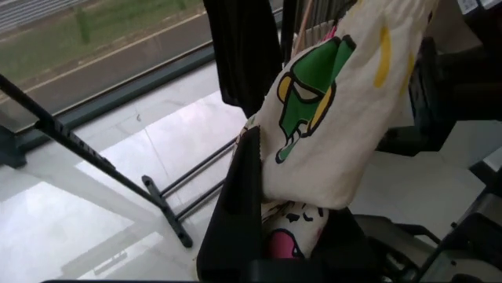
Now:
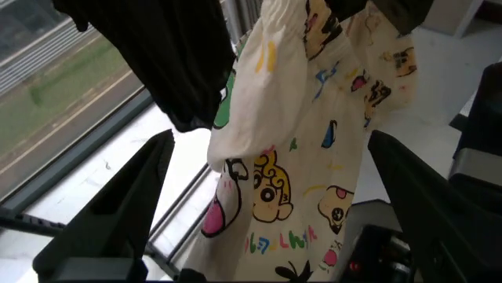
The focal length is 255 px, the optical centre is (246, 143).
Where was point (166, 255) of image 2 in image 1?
[175, 213]
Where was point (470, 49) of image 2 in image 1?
out of view
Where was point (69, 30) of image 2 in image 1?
out of view
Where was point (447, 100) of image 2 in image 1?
[474, 144]
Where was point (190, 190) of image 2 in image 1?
[209, 161]
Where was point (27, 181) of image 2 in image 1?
[64, 112]
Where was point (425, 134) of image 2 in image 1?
[443, 170]
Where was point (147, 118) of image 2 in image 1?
[184, 83]
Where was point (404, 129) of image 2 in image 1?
[424, 160]
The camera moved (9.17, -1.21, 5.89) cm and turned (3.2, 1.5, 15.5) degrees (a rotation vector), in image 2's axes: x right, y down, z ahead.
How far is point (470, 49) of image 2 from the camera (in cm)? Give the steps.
Match in image 1: out of view, so can't triangulate
Estimated depth ≈ 136.2 cm
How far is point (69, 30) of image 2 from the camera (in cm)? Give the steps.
Match in image 1: out of view, so can't triangulate
Estimated depth ≈ 107.0 cm
